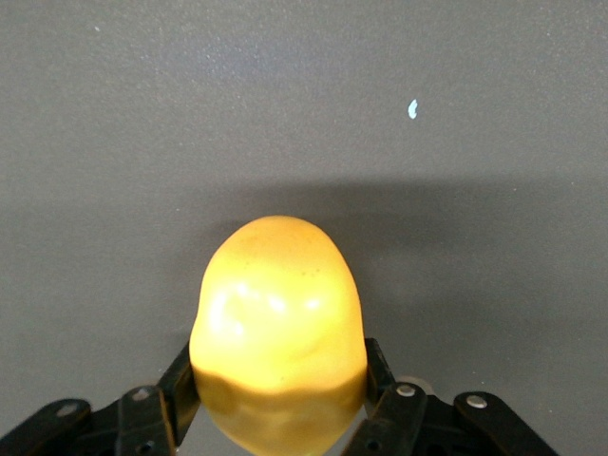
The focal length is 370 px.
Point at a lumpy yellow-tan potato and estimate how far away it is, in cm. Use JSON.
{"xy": [279, 361], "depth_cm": 11.6}
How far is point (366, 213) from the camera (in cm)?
15.8
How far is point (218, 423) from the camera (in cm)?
13.2
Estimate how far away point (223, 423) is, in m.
0.129
